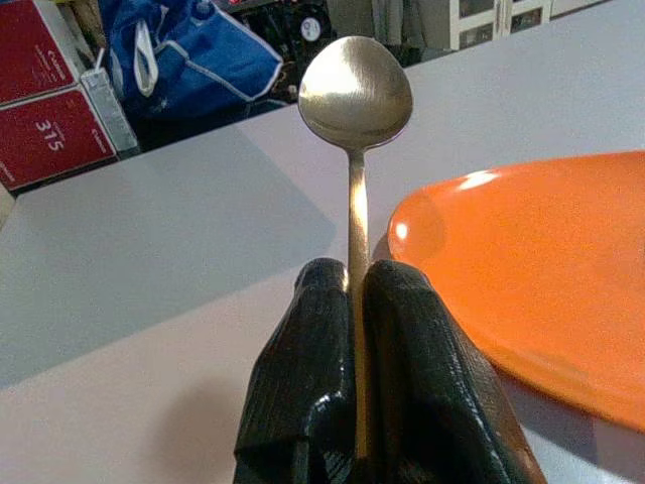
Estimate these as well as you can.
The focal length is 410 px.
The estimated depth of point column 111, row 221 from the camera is 41.5 centimetres.
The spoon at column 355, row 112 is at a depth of 14.1 centimetres.
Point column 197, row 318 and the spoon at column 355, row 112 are 18.2 centimetres apart.
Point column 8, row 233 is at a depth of 44.5 centimetres.
